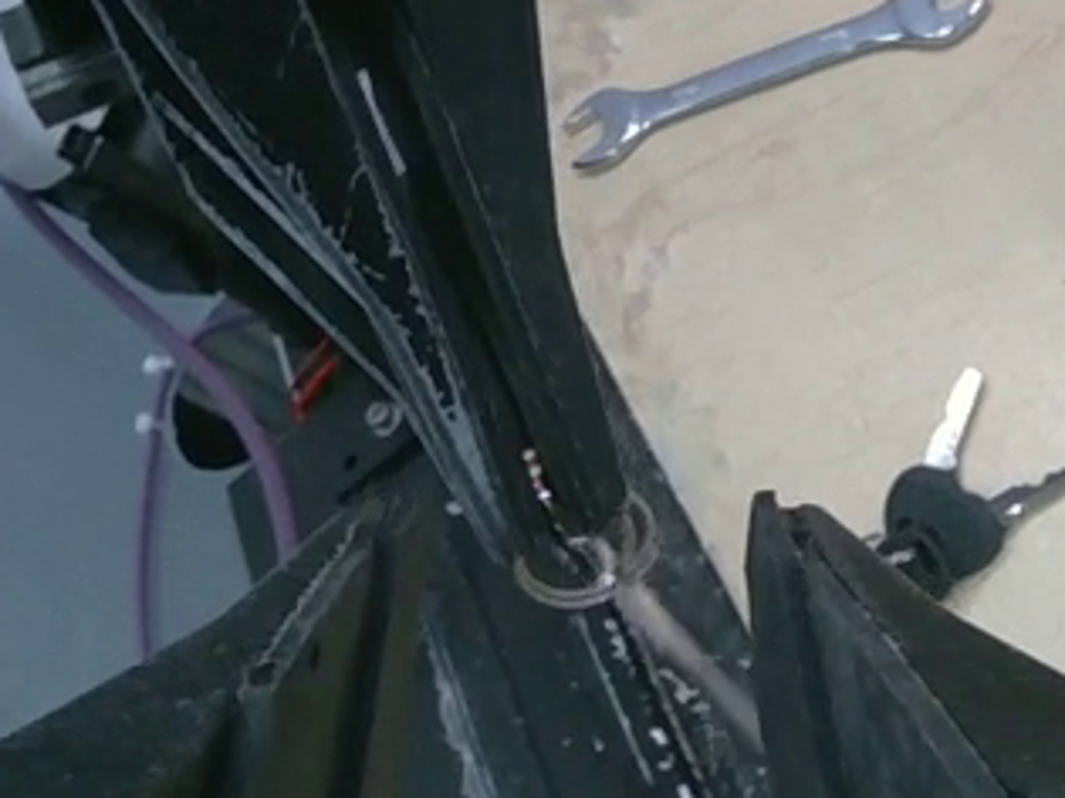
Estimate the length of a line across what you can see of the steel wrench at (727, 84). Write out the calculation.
True size ≈ 14.1 cm
Endpoints: (601, 133), (942, 4)
Apparent size = √((942 - 601)² + (133 - 4)²) = 365 px
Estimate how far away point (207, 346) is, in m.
0.63
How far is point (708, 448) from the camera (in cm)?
48.2
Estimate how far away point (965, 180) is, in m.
0.47
